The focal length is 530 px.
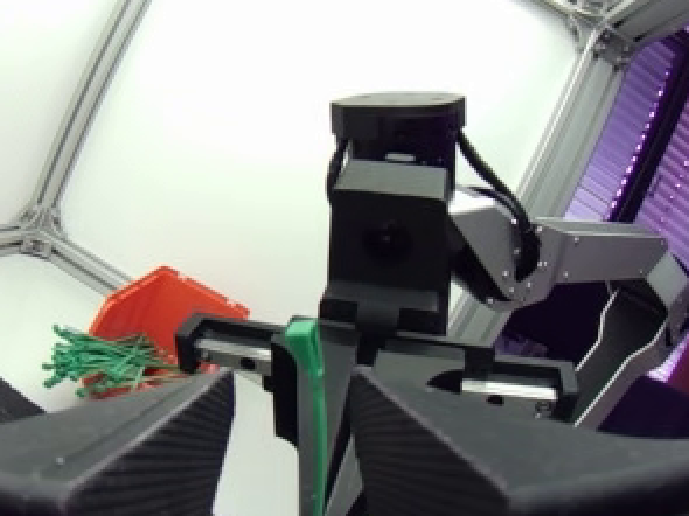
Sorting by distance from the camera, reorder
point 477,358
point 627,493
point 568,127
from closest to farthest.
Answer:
point 627,493
point 477,358
point 568,127

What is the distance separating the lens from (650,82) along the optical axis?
2324 millimetres

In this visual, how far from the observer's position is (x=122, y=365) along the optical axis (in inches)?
20.42

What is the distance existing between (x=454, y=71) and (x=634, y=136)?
2.087 meters

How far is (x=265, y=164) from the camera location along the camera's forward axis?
0.815m

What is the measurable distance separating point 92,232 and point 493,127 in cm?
69.5

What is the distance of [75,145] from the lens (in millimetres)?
802

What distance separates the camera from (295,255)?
0.834 metres

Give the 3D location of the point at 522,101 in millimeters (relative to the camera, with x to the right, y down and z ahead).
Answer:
(284, -243, 779)

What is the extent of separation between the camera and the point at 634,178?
233.5cm

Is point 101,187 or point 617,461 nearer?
point 617,461

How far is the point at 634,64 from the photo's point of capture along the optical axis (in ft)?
7.636

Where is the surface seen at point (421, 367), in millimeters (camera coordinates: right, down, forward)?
(26, 37, 175)

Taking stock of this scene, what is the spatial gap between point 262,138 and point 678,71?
244.8 centimetres

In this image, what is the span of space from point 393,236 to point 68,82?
0.779m

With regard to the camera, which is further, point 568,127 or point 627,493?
point 568,127

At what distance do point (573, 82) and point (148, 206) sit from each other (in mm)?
714

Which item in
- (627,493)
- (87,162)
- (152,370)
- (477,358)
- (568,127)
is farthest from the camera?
(87,162)

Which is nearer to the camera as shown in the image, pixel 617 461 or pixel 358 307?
pixel 617 461

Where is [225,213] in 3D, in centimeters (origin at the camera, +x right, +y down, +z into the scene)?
(-19.0, -7.1, 83.0)

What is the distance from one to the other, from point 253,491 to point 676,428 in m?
0.937

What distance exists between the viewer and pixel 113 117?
81.4 centimetres

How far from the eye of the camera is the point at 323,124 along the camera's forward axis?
0.801 m
